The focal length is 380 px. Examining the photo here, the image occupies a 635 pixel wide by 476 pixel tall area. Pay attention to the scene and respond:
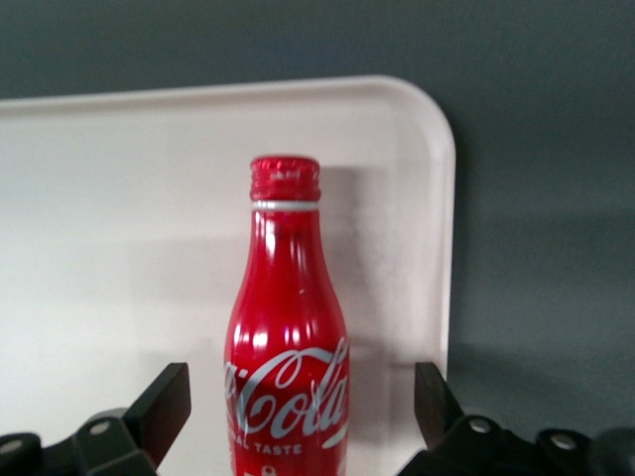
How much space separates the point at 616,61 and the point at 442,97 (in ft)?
0.243

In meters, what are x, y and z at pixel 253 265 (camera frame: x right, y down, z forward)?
(-0.029, 0.011, 0.160)

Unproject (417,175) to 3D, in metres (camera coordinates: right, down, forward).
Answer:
(0.046, -0.031, 0.186)

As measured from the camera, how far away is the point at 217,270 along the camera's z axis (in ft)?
0.695

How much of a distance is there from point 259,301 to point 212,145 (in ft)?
0.331

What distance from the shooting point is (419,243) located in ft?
0.615

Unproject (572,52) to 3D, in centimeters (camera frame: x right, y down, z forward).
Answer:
(11.3, -8.4, 17.0)

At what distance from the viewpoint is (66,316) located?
237 mm

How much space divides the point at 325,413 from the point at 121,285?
0.148 m

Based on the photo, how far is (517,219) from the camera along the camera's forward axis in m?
0.179

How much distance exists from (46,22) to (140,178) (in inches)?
4.52

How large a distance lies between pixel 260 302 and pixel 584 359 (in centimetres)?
15.1

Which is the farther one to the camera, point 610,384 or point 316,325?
point 610,384

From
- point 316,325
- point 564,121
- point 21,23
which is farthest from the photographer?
point 21,23

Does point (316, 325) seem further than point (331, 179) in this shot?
No

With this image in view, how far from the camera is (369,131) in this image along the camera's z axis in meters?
0.190

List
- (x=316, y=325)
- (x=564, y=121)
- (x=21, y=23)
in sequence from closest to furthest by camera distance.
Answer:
(x=316, y=325), (x=564, y=121), (x=21, y=23)

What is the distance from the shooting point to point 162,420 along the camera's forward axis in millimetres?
117

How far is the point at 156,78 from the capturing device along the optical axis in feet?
0.706

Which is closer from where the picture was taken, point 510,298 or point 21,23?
point 510,298

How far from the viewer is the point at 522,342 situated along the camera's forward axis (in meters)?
0.181

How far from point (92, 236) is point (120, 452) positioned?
0.586ft

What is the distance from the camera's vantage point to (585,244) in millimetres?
173
